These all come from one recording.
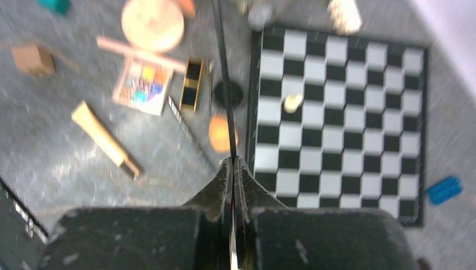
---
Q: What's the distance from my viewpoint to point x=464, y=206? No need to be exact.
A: about 44 cm
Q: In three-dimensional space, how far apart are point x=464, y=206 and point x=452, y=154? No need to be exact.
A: about 10 cm
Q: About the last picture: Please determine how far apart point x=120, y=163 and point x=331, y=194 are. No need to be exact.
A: about 32 cm
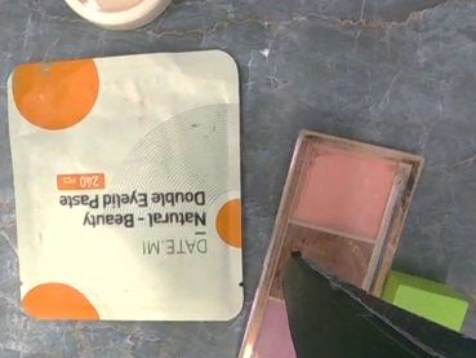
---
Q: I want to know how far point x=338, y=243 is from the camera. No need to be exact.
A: about 23 cm
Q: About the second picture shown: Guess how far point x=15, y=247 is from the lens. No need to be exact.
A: about 24 cm
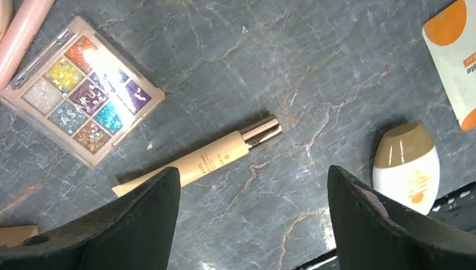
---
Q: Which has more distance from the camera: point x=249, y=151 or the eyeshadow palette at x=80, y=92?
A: point x=249, y=151
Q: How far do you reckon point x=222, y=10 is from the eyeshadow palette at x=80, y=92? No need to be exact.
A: about 11 cm
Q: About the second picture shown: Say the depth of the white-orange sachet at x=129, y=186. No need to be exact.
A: about 23 cm
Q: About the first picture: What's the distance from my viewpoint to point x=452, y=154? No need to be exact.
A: about 44 cm
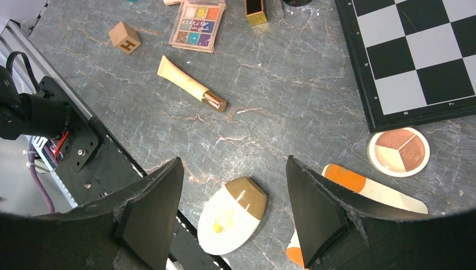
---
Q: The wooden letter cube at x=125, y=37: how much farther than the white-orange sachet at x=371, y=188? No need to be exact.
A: about 11 cm
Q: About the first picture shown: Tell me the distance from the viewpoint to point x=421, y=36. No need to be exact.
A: about 44 cm
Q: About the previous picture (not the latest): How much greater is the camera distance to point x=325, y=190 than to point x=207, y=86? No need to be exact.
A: about 5 cm
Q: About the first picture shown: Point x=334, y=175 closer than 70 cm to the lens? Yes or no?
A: yes
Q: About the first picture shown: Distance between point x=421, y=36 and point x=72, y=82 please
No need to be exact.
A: about 59 cm
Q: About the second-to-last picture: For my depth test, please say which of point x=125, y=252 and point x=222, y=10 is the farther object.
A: point x=222, y=10
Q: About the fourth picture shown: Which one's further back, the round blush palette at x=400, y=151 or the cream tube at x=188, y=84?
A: the cream tube
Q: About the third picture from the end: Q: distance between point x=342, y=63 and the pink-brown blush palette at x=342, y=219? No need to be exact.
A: about 6 cm
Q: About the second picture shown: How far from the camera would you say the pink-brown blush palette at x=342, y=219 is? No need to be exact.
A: about 23 cm
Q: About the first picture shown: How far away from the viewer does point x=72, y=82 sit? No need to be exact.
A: about 34 cm
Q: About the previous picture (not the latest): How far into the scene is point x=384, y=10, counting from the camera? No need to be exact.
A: about 25 cm
